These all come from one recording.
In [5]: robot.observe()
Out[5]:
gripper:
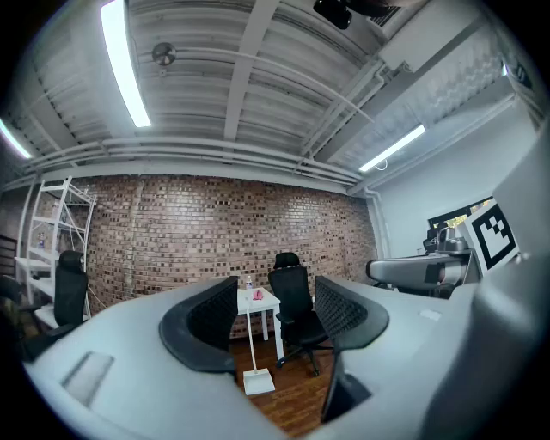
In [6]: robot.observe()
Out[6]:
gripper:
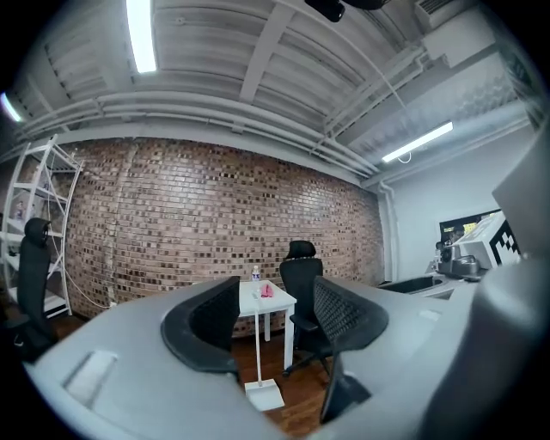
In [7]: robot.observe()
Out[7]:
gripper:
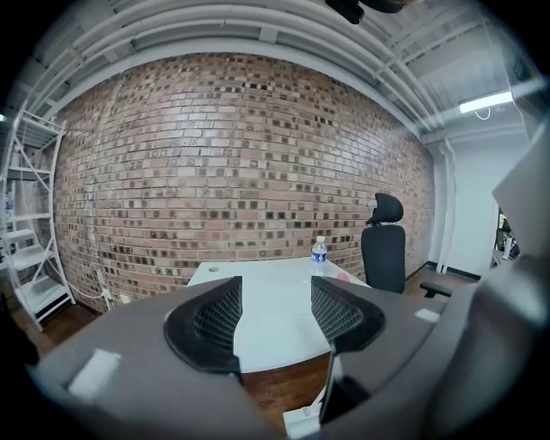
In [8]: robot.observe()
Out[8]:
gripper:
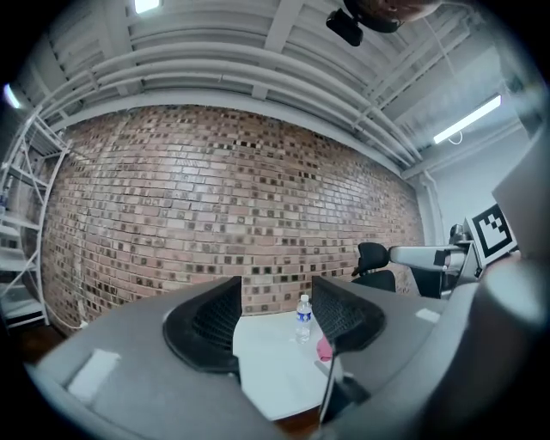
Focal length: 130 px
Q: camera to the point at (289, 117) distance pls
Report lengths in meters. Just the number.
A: 1.11
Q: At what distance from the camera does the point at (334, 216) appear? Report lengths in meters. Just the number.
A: 1.00
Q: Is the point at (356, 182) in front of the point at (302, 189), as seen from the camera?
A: No.
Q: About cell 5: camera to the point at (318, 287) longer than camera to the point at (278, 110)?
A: No.
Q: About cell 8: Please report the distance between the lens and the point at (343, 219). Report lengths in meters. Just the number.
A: 1.03
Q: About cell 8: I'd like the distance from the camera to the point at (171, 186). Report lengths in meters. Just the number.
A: 0.66
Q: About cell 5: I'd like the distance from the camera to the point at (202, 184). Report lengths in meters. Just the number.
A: 1.66
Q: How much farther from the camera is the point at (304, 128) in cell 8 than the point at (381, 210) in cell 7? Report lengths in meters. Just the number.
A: 0.60
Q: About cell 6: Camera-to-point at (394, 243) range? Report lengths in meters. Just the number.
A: 2.22
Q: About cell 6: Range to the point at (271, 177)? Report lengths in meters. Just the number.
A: 1.62
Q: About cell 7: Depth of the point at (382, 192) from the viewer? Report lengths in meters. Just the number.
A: 1.01
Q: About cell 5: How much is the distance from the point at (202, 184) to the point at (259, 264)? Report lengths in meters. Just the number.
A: 1.37
